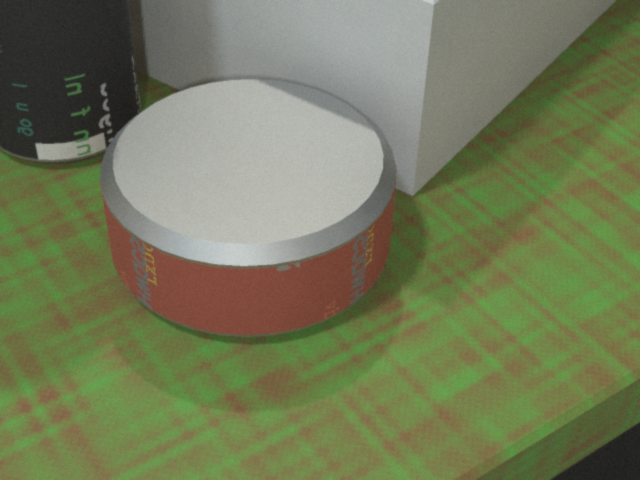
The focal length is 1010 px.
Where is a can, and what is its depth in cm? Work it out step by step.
Position in the image: (249, 207)
Opposite edges: (104, 208), (393, 208)
Span in pixels = 393 - 104 = 289 px
Real span ≈ 8.0 cm
Depth = focal length × real span / span in pixels = 1010 × 8.0 / 289 = 28.0 cm
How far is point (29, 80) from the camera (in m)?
0.312
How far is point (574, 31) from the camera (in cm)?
40.1
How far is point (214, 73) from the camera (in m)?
0.355
